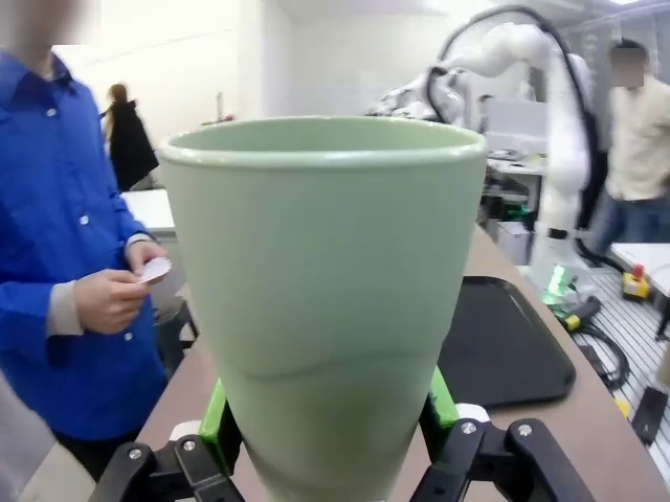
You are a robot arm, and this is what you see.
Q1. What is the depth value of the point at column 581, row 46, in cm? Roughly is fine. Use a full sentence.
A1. From the viewpoint of this photo, the point at column 581, row 46 is 361 cm away.

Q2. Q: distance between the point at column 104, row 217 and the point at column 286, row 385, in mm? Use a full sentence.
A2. As the crow flies, the point at column 104, row 217 to the point at column 286, row 385 is 626 mm.

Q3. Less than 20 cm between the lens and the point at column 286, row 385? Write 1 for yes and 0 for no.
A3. 1

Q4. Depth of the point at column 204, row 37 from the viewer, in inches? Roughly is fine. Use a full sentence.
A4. Seen from the camera, the point at column 204, row 37 lies at a depth of 158 in.

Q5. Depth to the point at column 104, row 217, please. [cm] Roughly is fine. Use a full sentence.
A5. The estimated depth of the point at column 104, row 217 from the camera is 56 cm.

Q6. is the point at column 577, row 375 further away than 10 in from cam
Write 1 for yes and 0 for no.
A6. 1

